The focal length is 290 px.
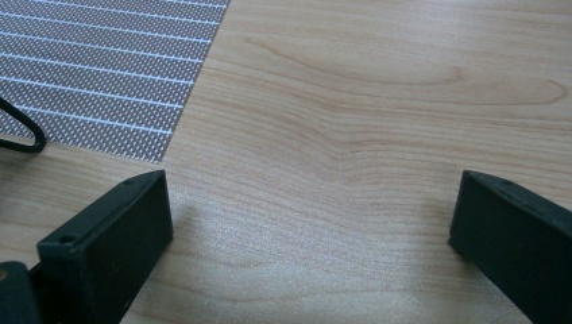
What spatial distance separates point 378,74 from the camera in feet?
0.42

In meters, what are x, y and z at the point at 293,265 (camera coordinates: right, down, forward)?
(0.003, 0.033, 0.093)

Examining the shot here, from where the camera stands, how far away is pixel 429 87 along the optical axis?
12.5 cm

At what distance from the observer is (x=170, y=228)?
0.10m

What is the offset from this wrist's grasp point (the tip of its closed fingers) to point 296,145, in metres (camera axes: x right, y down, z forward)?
(-0.005, -0.013, 0.000)

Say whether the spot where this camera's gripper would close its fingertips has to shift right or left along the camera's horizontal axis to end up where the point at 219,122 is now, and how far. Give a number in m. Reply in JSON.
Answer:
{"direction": "left", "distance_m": 0.035}

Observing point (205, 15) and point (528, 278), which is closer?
point (528, 278)

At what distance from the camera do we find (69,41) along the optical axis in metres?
0.14

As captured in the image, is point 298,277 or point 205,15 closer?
point 298,277

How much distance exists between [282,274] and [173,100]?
3.21 inches

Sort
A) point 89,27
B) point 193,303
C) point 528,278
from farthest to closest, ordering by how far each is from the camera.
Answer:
1. point 89,27
2. point 193,303
3. point 528,278

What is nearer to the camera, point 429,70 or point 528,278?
point 528,278

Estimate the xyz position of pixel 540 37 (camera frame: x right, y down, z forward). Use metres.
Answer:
(0.121, -0.059, 0.139)

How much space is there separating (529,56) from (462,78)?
0.122 feet

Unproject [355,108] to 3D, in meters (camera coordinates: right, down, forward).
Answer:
(0.029, -0.022, 0.120)

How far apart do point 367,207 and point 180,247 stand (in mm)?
64

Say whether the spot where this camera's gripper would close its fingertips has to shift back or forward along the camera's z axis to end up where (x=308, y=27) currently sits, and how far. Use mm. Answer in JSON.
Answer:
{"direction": "forward", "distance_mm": 29}

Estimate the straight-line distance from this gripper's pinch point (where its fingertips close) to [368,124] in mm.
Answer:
33

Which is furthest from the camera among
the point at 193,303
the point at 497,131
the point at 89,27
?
the point at 89,27

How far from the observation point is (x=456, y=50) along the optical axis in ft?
0.44

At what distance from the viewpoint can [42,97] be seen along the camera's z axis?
0.12m

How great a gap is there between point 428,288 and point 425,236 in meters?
0.02

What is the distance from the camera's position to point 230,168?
108mm

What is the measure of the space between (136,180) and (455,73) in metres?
0.13

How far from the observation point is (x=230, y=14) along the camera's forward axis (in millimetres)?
145

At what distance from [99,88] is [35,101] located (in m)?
0.03

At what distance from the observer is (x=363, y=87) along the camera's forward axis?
125 mm
